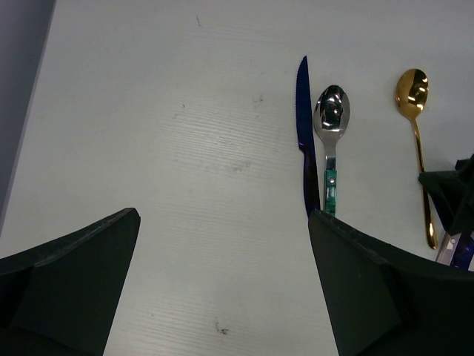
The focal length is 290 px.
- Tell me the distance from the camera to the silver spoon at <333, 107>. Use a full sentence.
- From the viewpoint of this photo, the silver spoon at <333, 107> is 12.7 inches away.
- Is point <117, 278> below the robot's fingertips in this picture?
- Yes.
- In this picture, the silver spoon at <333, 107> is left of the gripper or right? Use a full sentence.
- Relative to the gripper, the silver spoon at <333, 107> is on the right.
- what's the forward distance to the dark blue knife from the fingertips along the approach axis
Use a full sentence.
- In the gripper's forward direction, the gap from the tips to the dark blue knife measures 8.7 inches.
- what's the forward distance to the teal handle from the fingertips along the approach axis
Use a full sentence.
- In the pointing direction, the distance still to close between the jaws and the teal handle is 5.4 inches.
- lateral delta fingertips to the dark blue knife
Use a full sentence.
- The horizontal offset in the image from the tool tip to the dark blue knife is 3.5 inches to the right.
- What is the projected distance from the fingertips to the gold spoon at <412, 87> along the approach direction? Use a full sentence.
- Along where the gripper points, the separation between its tips and the gold spoon at <412, 87> is 8.5 inches.
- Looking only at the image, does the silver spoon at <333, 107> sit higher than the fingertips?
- Yes.
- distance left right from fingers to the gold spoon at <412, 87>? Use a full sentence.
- Centering the tool tip on the gold spoon at <412, 87> calls for a sideways translation of 8.3 inches to the right.
